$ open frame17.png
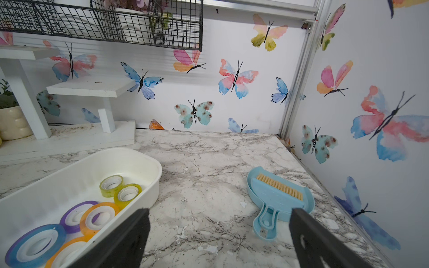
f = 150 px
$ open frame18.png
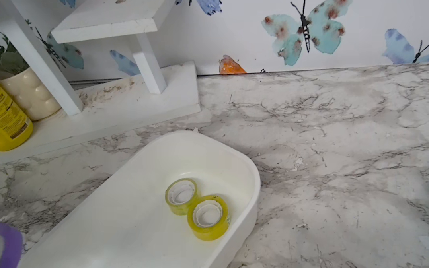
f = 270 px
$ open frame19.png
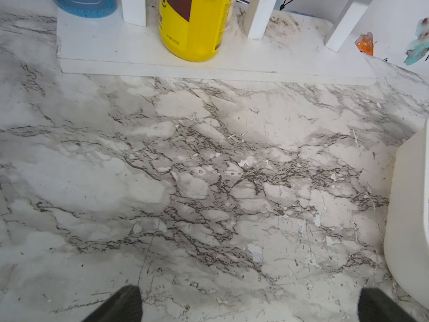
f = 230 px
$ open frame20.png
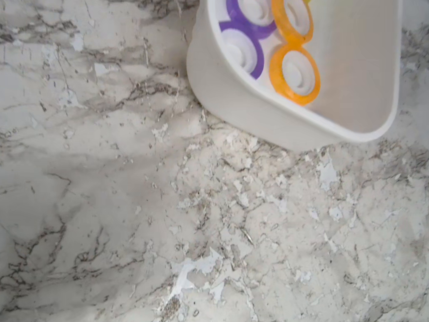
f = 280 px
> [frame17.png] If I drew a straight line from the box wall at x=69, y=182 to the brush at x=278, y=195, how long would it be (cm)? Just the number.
41.0
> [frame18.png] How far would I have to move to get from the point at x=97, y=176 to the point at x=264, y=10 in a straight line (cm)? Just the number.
37.0
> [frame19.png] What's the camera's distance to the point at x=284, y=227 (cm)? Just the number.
22.7
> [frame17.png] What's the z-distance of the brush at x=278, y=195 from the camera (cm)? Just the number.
32.5
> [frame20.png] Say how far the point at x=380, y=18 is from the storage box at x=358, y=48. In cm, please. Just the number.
2.3
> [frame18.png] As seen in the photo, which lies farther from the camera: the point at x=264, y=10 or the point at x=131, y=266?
point at x=264, y=10
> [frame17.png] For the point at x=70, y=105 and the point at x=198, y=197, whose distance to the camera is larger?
point at x=70, y=105
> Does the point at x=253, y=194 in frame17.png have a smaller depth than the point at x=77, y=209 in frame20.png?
nope
